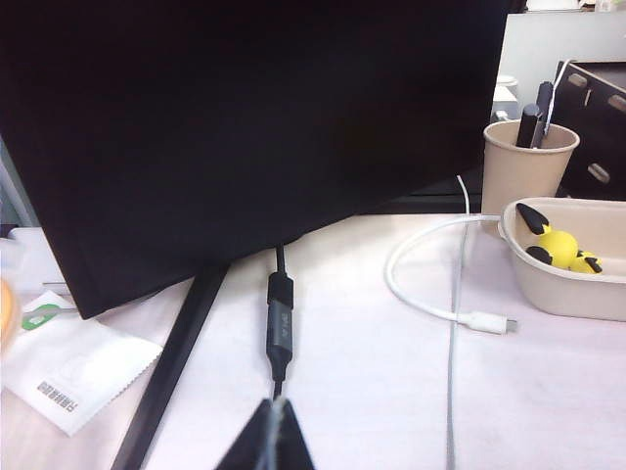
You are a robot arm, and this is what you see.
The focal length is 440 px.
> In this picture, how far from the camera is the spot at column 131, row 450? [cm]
roughly 24.3 centimetres
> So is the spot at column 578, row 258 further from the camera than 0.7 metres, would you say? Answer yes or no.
no
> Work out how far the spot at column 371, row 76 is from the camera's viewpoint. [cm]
roughly 30.8 centimetres
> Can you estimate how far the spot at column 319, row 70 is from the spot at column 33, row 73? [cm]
roughly 15.6 centimetres
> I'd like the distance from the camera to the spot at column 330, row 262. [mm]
roughly 389 millimetres
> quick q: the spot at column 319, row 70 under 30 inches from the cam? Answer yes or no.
yes
